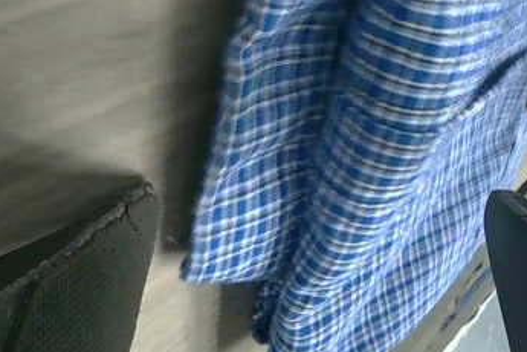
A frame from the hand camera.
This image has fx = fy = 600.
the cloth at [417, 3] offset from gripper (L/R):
right: 2.1 centimeters
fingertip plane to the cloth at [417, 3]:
2.3 centimeters
